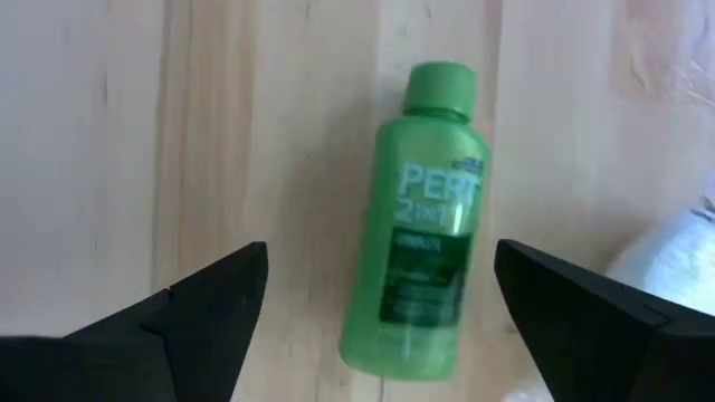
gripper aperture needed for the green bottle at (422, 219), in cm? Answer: That'd be about 3.3 centimeters.
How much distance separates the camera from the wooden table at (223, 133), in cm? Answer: It's roughly 12.9 centimeters from the lens.
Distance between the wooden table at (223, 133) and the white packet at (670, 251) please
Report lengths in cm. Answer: Around 14.7 centimeters, point to point.
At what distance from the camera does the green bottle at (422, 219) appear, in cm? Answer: Somewhere near 10.6 centimeters.
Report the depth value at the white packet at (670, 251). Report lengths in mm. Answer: I'd say 107 millimeters.
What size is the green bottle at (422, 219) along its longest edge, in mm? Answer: I'd put the green bottle at (422, 219) at 97 millimeters.
